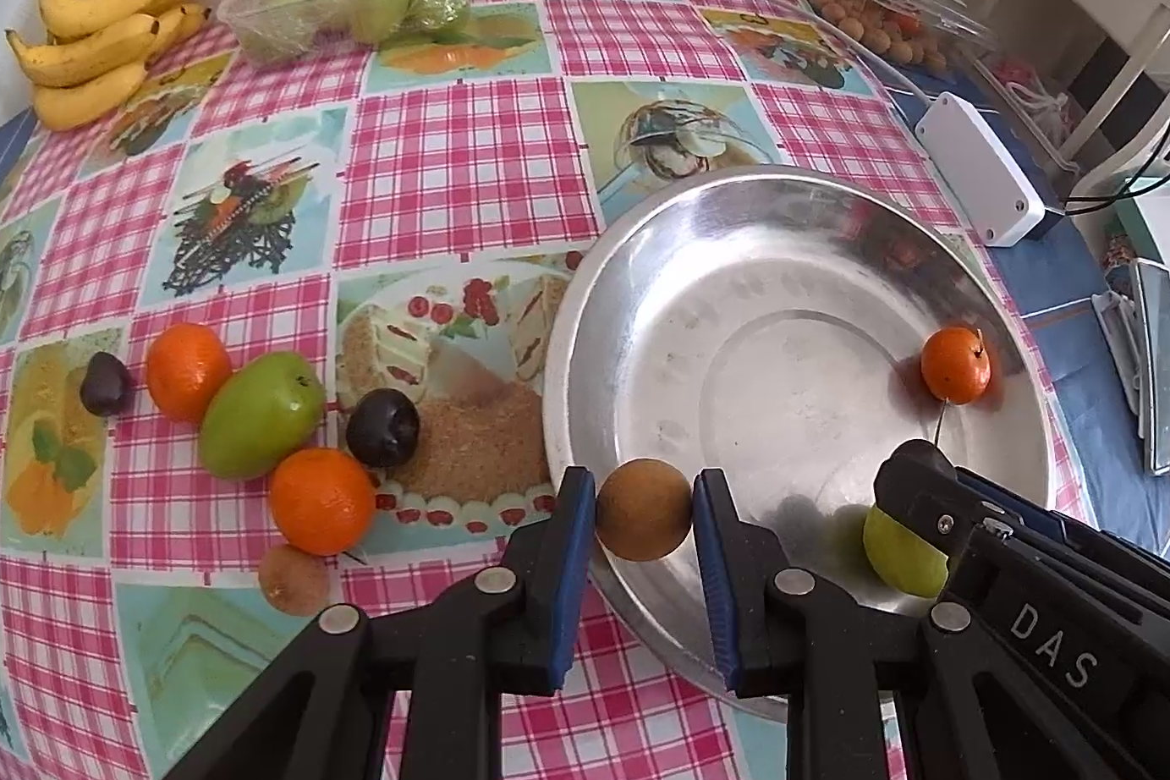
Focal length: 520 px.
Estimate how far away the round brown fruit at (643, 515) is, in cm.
13.6
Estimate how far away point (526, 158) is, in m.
0.251
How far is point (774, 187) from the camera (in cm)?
23.1
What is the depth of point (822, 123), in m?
0.316
